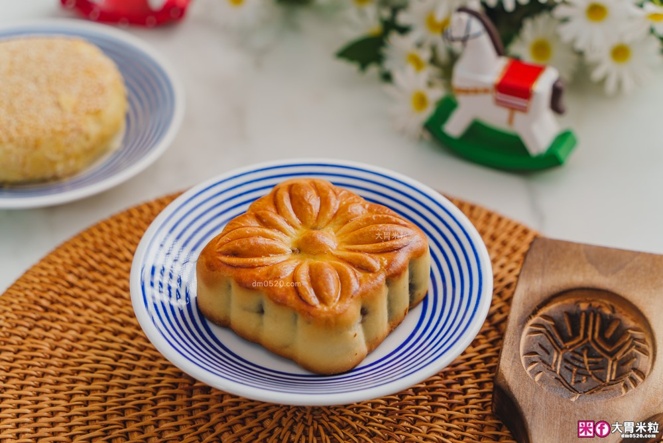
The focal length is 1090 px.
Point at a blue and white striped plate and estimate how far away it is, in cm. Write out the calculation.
Position in the image: (268, 368)
Edges: (130, 286), (491, 291)
Span in the image = √((491 − 130)² + (291 − 286)²) = 361 px
Actual span ≈ 14.0 cm
Depth = focal length × actual span / span in the image = 1090 × 14.0 / 361 = 42.3 cm
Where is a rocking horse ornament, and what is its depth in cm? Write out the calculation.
Position in the image: (499, 103)
Edges: (450, 20), (540, 168)
Span in the image = √((540 − 450)² + (168 − 20)²) = 173 px
Actual span ≈ 8.8 cm
Depth = focal length × actual span / span in the image = 1090 × 8.8 / 173 = 55.4 cm
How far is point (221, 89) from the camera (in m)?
0.654
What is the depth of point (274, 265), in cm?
40.9
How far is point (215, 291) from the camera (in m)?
0.416
